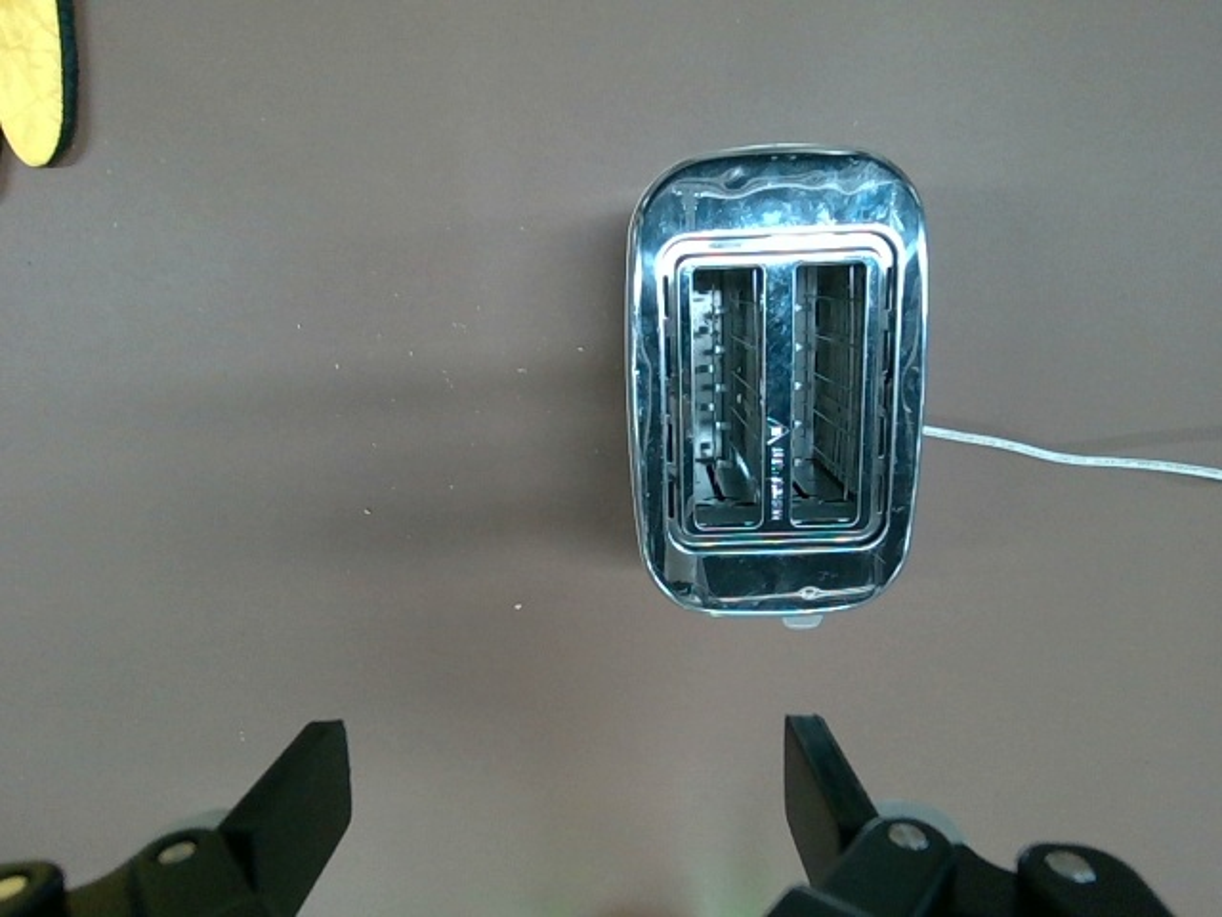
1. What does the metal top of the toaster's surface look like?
shiny and reflective, with smudges
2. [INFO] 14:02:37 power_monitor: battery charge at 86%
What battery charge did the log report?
86%
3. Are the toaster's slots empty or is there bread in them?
empty
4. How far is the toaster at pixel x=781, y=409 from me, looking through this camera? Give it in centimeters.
39.1
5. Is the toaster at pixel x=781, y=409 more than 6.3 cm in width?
Yes
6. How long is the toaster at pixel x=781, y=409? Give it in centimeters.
25.3
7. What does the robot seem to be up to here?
It seems to be working near a toaster with its gripper open, perhaps for a toast-making task.
